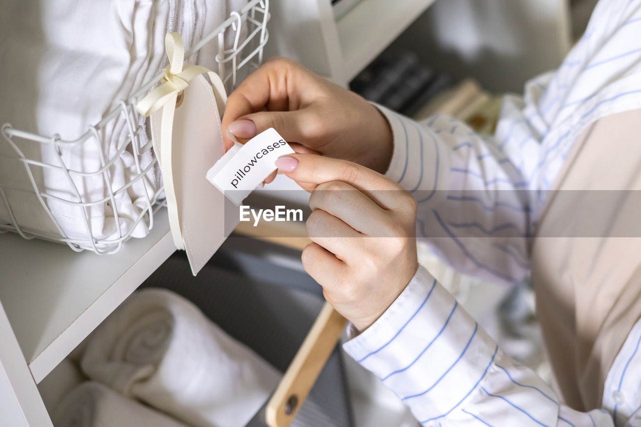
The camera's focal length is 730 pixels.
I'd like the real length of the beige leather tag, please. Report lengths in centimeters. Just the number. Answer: 14.3
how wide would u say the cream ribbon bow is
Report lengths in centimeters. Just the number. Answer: 5.9
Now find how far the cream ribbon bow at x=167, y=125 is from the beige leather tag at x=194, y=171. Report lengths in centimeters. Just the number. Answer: 5.6
